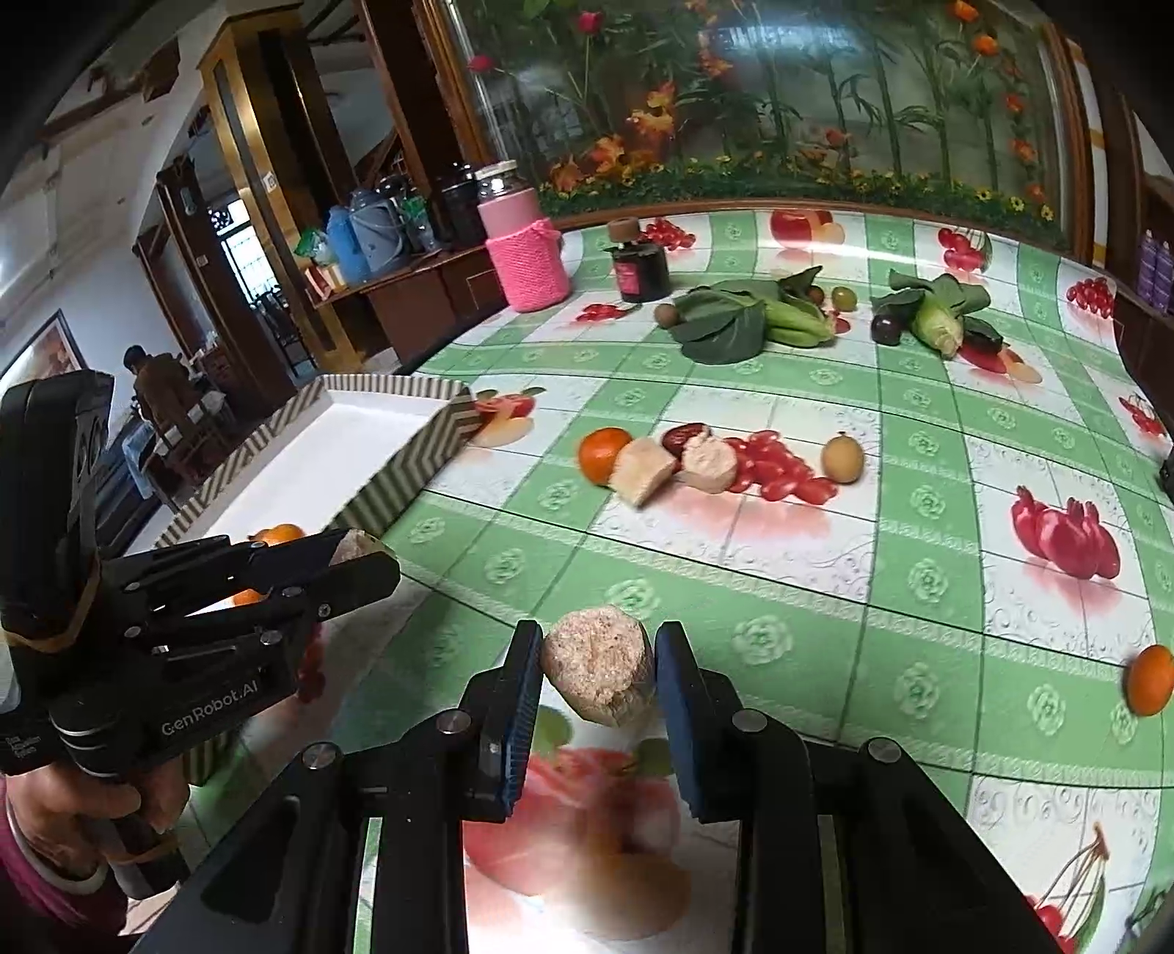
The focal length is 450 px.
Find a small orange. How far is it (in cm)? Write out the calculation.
Location: (601, 445)
Edge pixels: (586, 476), (614, 427)
Span in the image = sqrt((614 - 586)**2 + (476 - 427)**2) = 56 px
Real span ~ 3.0 cm
Depth = focal length * real span / span in the image = 450 * 3.0 / 56 = 24.1 cm
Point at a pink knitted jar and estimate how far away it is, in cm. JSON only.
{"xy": [527, 260], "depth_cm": 44.7}
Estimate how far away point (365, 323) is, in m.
1.841
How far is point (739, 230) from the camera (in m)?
0.452
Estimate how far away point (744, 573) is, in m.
0.188
